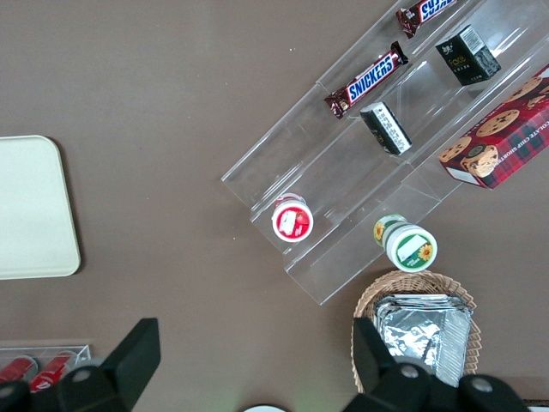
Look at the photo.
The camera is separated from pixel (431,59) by 55.0 centimeters.
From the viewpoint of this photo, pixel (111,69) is 55.7 centimeters away.
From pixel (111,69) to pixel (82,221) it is 26.8 centimeters.
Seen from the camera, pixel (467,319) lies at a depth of 57.4 centimeters.
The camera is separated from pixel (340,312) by 66.2 centimeters.
